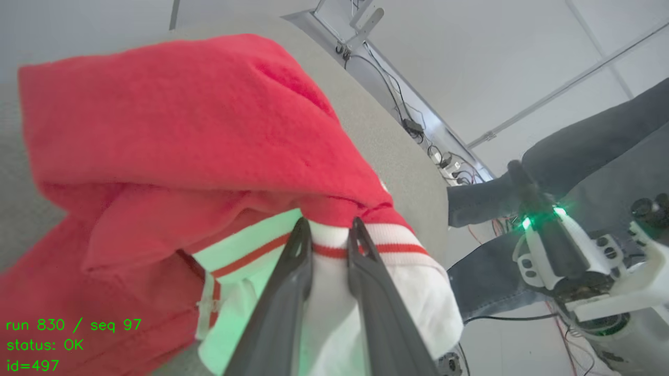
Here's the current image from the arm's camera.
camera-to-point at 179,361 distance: 15.5 cm
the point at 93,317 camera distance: 13.7 cm
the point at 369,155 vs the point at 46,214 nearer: the point at 46,214
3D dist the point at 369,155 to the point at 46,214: 32.8 cm
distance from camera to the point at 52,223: 15.1 cm
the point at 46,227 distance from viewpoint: 14.9 cm
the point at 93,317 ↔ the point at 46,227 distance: 6.5 cm
